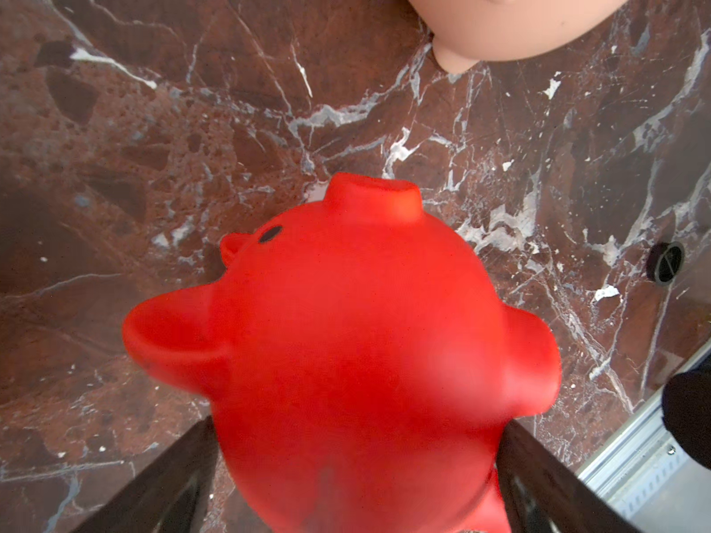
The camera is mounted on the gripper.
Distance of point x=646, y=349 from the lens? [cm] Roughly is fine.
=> 28
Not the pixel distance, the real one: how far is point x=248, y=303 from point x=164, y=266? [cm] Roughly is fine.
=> 9
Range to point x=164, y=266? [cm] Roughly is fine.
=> 13
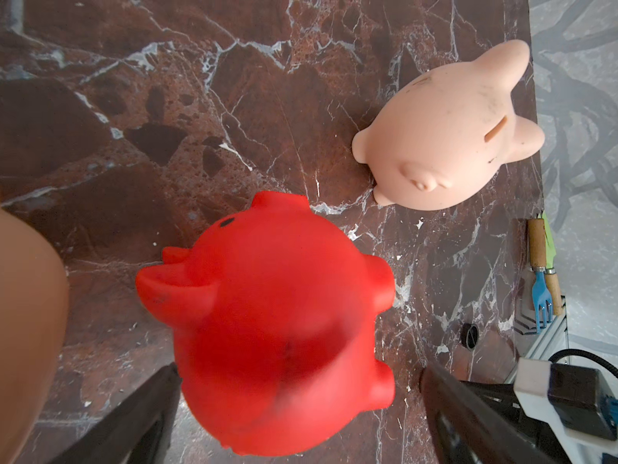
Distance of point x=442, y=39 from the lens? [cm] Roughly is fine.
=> 32
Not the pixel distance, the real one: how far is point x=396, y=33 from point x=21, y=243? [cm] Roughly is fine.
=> 33
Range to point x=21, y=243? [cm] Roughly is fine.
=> 8
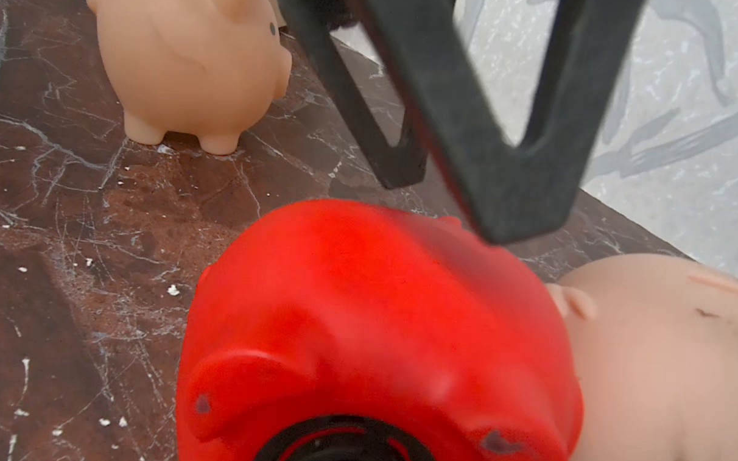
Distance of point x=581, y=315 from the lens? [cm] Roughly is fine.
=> 15
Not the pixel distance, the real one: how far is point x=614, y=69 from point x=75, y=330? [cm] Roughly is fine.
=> 20
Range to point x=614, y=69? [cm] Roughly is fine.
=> 7
